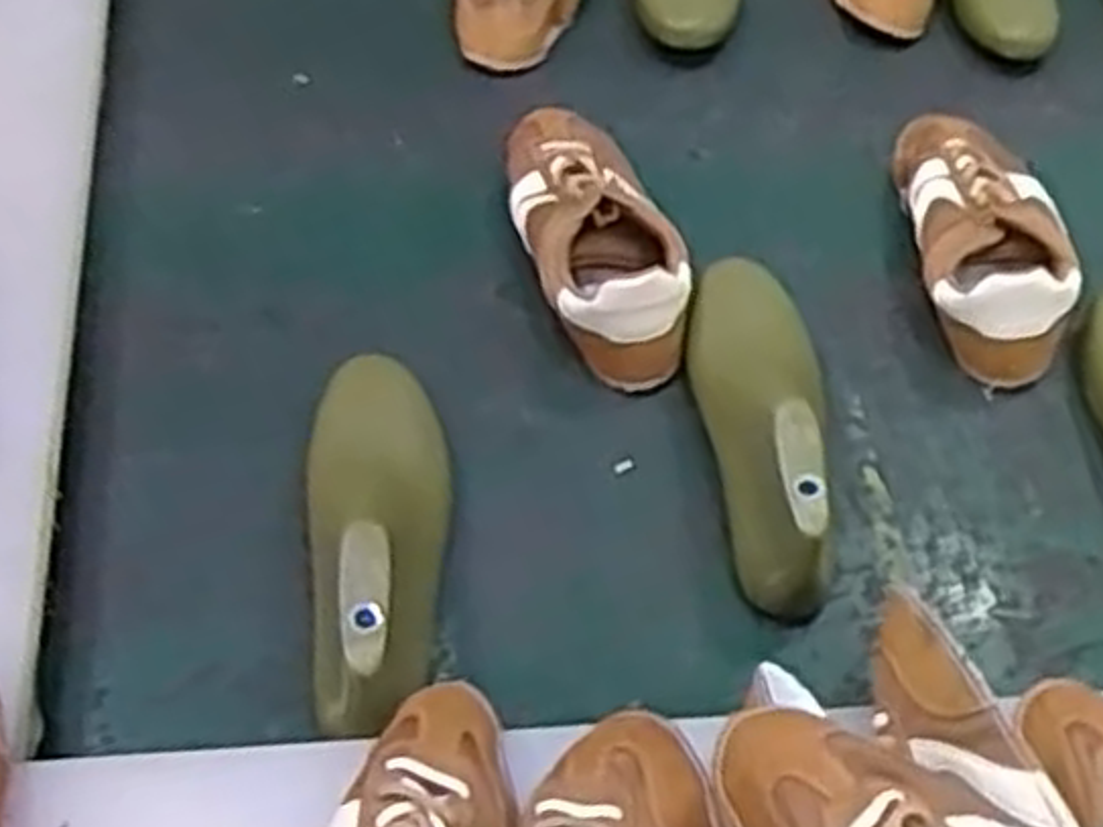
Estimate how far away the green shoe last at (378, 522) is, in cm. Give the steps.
Opposite edges: (373, 352), (373, 735)
Real size parallel to the image plane ≈ 20.8 cm
Size in the image = 735 - 352 = 383 px
Focal length ≈ 1390 px
Depth = focal length * real size / size in the image = 1390 * 20.8 / 383 = 75.5 cm
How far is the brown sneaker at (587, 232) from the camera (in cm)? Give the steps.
Opposite edges: (519, 119), (676, 373)
Real size parallel to the image plane ≈ 19.5 cm
Size in the image = sqrt((676 - 519)^2 + (373 - 119)^2) = 299 px
Depth = focal length * real size / size in the image = 1390 * 19.5 / 299 = 90.7 cm
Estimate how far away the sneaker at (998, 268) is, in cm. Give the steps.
Opposite edges: (930, 113), (1042, 376)
Real size parallel to the image plane ≈ 19.3 cm
Size in the image = sqrt((1042 - 930)^2 + (376 - 113)^2) = 286 px
Depth = focal length * real size / size in the image = 1390 * 19.3 / 286 = 93.8 cm
